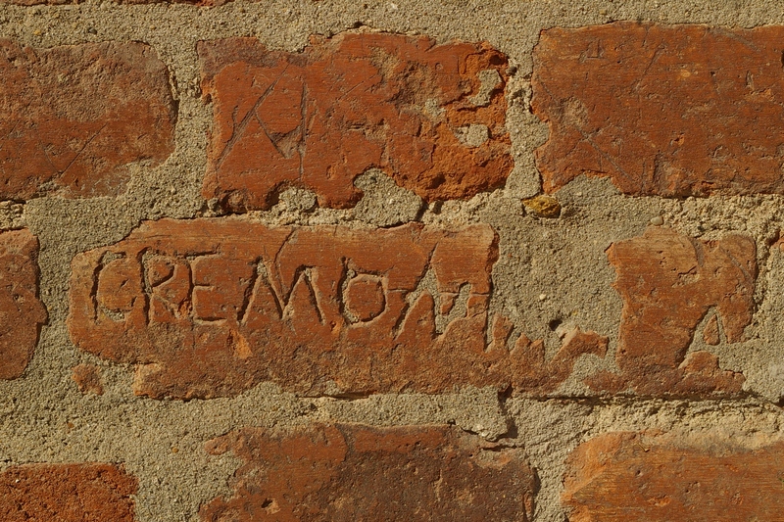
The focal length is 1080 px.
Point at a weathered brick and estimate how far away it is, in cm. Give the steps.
Location: (304, 308)
Opposite edges: (73, 297), (606, 340)
Size in the image = √((606 − 73)² + (340 − 297)²) = 535 px
Physical size ≈ 18.7 cm
Distance from the camera = focal length × physical size / size in the image = 1080 × 18.7 / 535 = 37.7 cm
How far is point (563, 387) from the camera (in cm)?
38.1
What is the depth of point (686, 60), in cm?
37.8
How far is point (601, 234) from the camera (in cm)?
37.9
